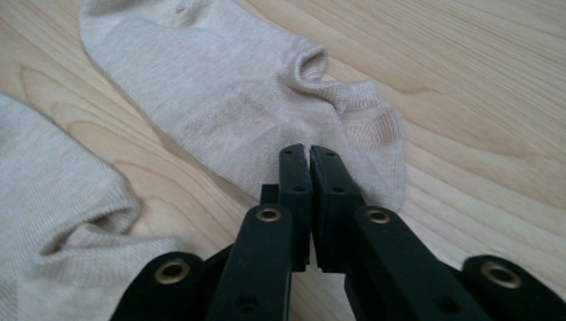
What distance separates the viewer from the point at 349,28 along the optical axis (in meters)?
0.16

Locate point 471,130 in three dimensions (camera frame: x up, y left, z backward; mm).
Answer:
(14, -86, -131)

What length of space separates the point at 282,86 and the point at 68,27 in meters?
0.13

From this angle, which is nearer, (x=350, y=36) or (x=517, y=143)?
(x=517, y=143)

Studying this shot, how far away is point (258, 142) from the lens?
10.0 cm

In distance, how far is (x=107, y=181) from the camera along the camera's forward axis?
10.8 centimetres

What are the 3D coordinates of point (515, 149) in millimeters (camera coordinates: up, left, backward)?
(5, -103, -127)

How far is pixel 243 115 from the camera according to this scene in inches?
4.13

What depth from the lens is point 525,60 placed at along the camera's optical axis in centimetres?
15.5

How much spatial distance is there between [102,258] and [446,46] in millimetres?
185

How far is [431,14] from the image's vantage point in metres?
0.17

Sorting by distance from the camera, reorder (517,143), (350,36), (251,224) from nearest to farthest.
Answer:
(251,224)
(517,143)
(350,36)

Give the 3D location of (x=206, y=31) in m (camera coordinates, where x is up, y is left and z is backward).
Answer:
(0.069, 0.041, -0.156)

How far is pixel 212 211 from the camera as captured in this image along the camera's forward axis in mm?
108

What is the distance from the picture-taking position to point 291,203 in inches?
2.92

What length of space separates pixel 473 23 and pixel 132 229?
8.13 inches

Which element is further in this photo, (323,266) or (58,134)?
(58,134)

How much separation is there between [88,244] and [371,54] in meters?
0.15

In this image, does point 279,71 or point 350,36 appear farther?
point 350,36

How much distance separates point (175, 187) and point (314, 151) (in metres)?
0.06

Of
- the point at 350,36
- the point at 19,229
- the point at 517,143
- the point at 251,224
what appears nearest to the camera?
the point at 251,224

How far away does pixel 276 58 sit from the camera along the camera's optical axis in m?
0.14

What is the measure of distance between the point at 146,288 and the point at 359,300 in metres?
0.05
